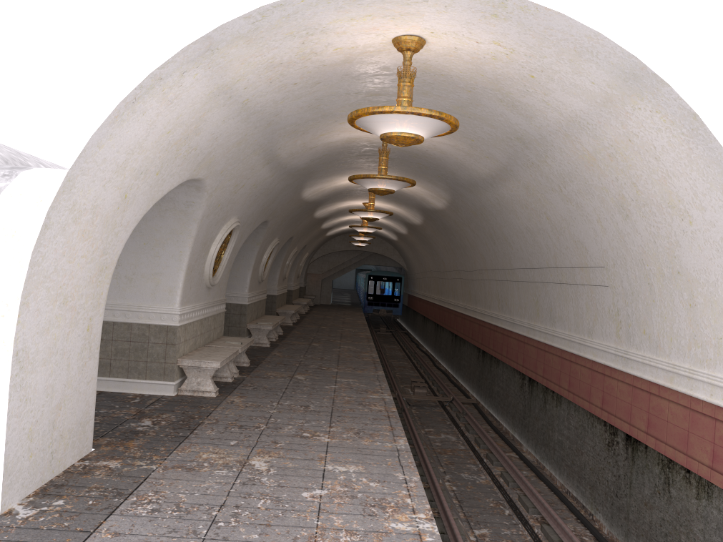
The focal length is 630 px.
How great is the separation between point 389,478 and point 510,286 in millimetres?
7212

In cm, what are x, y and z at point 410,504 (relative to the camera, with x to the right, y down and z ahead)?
(40, 194, 526)

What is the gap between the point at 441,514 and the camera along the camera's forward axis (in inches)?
298

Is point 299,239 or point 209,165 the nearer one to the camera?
point 209,165

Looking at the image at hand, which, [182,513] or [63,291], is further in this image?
[63,291]

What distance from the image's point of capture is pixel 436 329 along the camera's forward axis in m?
23.4

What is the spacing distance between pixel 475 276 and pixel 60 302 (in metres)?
11.8

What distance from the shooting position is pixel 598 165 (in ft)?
21.3

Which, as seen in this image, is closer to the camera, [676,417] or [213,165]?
[676,417]

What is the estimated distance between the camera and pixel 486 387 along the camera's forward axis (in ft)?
48.2

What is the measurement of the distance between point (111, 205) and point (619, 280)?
18.1 feet

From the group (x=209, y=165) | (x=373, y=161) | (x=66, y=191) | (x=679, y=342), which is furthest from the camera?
(x=373, y=161)

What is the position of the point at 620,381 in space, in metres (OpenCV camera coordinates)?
(3.03, 1.30, 7.43)

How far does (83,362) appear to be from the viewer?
5729 millimetres

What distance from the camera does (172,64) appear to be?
4618 mm

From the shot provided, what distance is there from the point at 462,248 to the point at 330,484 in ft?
36.6

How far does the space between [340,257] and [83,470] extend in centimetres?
2894

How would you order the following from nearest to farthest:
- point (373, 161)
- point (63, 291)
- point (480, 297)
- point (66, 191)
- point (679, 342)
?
point (66, 191), point (63, 291), point (679, 342), point (373, 161), point (480, 297)

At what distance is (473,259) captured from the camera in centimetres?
1532

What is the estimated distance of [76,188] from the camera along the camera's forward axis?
474cm

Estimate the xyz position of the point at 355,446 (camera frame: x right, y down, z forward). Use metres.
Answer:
(-0.06, 1.91, 6.90)

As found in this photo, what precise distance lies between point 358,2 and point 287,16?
1.83 ft

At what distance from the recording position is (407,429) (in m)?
12.0
